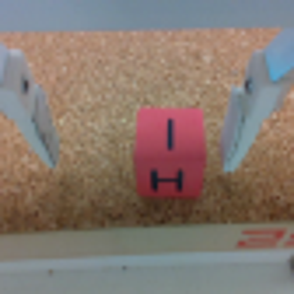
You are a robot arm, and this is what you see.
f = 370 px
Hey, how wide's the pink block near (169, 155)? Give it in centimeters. 3.4 cm
